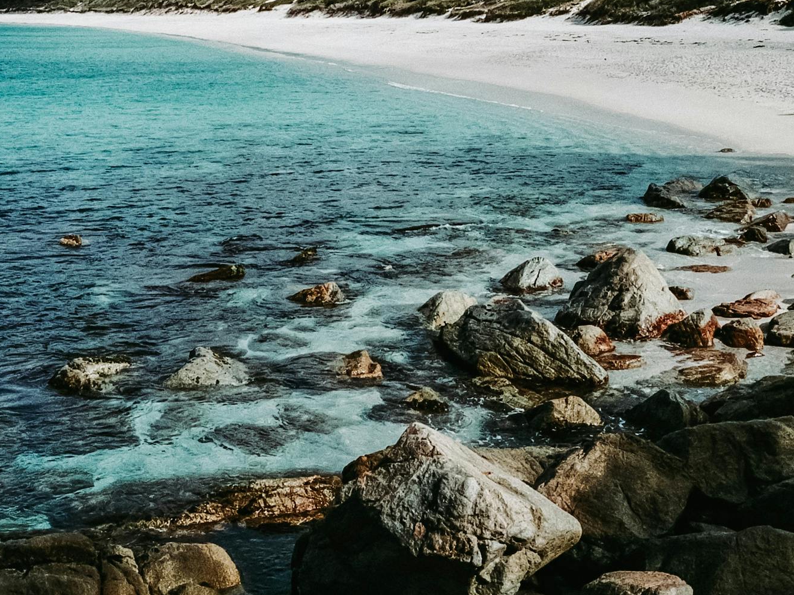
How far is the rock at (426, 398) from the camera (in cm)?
778.9
